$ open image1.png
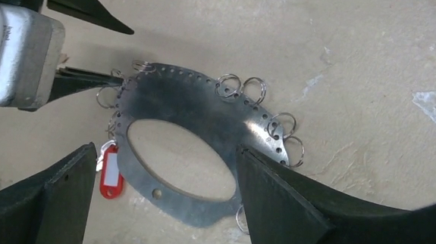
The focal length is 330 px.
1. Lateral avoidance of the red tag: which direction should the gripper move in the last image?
right
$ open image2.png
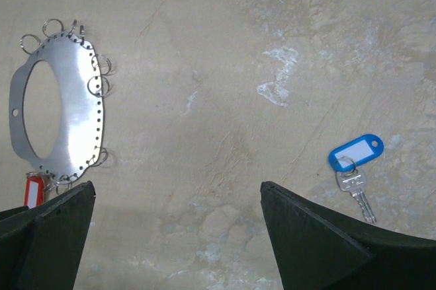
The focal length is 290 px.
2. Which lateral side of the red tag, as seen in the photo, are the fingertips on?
right
